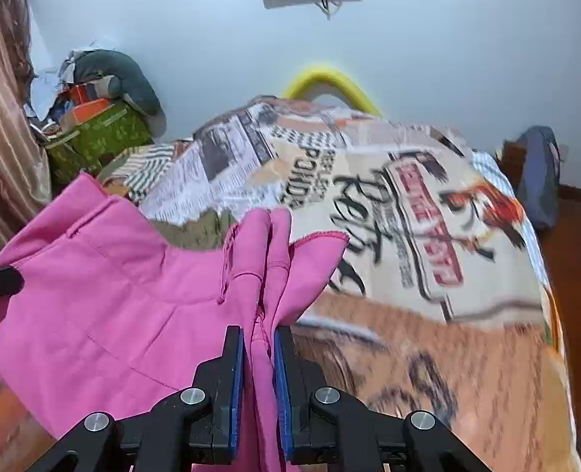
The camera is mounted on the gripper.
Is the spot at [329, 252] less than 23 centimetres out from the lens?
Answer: Yes
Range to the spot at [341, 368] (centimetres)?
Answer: About 25.3 centimetres
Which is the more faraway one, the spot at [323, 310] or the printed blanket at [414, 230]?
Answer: The printed blanket at [414, 230]
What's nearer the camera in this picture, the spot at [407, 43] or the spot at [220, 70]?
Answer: The spot at [407, 43]
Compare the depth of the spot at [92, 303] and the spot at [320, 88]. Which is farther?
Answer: The spot at [320, 88]
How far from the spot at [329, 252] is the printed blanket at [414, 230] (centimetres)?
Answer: About 28.3 centimetres
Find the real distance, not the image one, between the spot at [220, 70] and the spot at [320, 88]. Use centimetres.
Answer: About 50.2 centimetres
